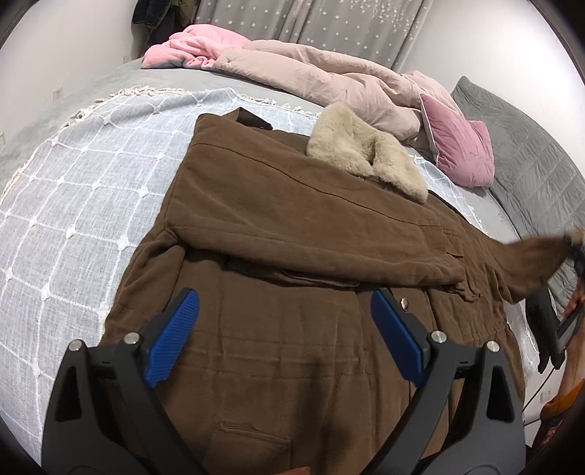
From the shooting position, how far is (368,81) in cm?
66.4

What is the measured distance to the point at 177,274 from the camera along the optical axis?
0.501 ft

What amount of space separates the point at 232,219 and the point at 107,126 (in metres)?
0.312

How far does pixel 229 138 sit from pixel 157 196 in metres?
0.114

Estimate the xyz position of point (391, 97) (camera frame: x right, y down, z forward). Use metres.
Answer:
(0.417, -0.537, 0.701)

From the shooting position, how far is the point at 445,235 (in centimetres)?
31.3

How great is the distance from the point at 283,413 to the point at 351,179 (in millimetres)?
295

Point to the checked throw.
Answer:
(73, 205)

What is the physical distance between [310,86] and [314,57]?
23.4cm

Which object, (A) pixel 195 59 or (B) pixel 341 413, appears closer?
(B) pixel 341 413

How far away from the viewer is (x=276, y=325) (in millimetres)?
155

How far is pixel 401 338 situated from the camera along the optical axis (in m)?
0.075

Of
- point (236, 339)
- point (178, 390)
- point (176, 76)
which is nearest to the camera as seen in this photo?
point (178, 390)

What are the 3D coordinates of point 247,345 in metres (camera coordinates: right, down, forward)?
(-0.026, 0.076, 0.137)

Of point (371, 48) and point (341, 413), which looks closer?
point (341, 413)

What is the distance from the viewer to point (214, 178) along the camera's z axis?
0.221 m

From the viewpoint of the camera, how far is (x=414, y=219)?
30.7cm

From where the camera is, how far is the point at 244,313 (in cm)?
15.3
